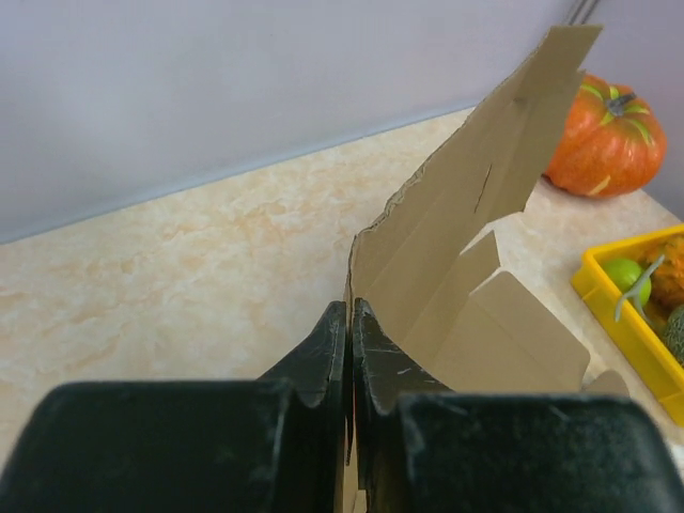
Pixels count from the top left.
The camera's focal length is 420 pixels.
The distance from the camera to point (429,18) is 61.5 centimetres.
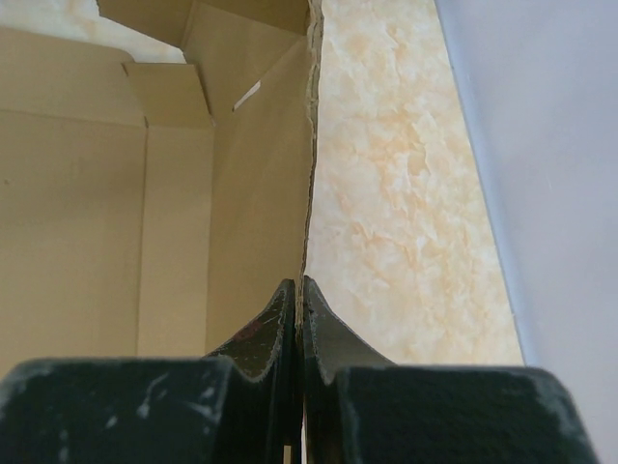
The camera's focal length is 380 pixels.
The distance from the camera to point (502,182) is 44.4 centimetres.
